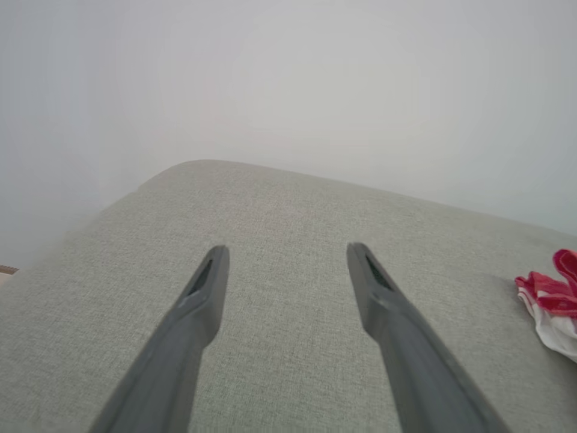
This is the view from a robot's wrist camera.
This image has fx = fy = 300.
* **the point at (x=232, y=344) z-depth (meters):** 0.22
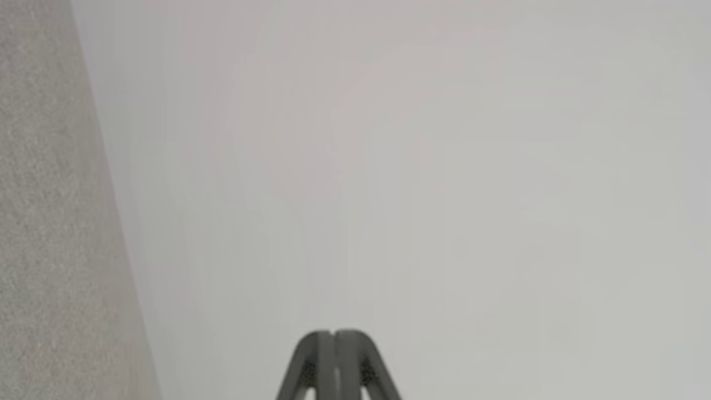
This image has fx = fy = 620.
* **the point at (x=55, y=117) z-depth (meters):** 0.31
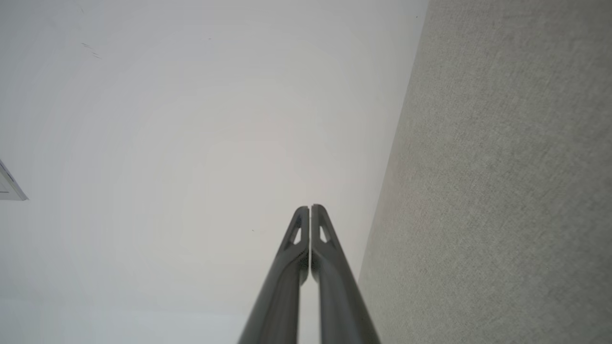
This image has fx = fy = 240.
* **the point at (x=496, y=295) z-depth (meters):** 0.16
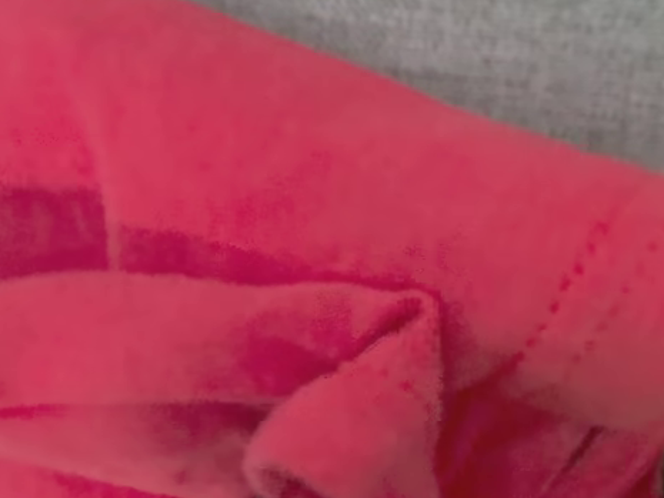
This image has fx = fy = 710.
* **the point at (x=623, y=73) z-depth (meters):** 0.08
